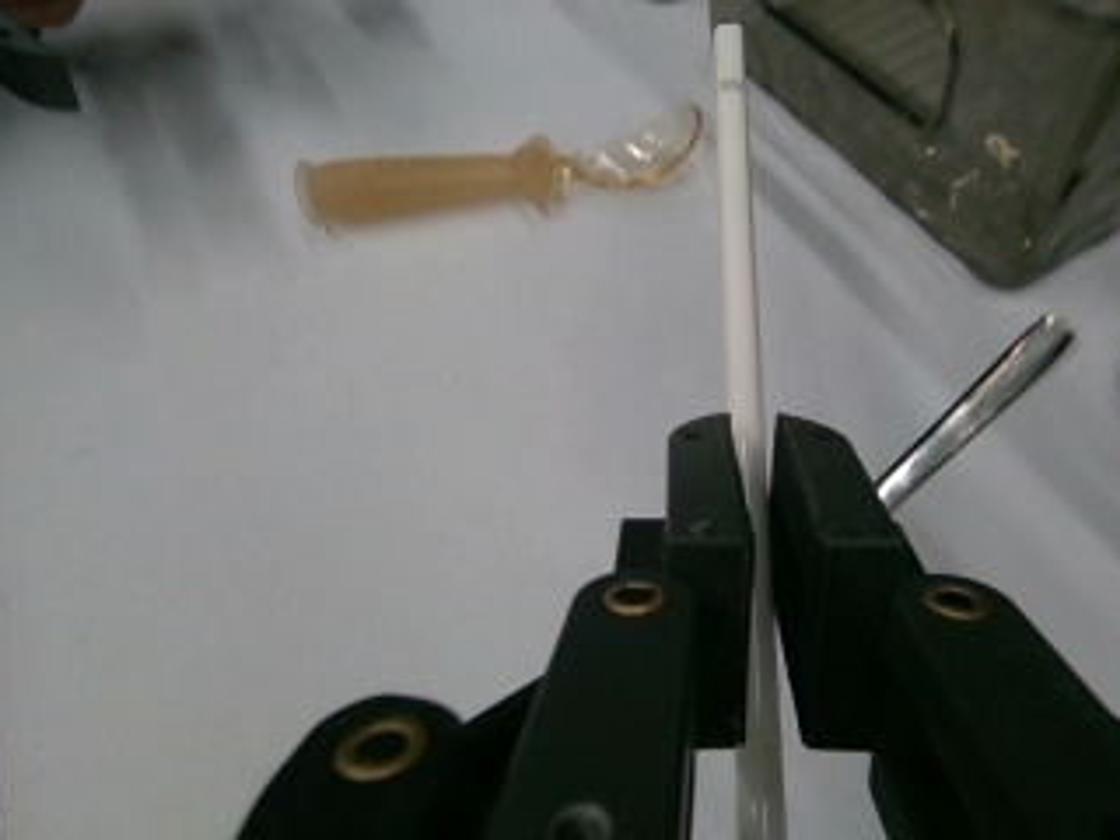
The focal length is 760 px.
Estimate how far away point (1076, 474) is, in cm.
17.5
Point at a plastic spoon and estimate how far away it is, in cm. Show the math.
Location: (358, 190)
Edge pixels: (303, 203), (694, 145)
Span in pixels = √((694 - 303)² + (203 - 145)²) = 395 px
Physical span ≈ 12.5 cm
Depth = focal length × physical span / span in pixels = 760 × 12.5 / 395 = 24.1 cm
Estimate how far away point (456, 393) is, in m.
0.207
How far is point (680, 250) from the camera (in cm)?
22.4
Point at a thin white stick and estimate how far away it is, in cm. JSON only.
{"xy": [761, 754], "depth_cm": 8.1}
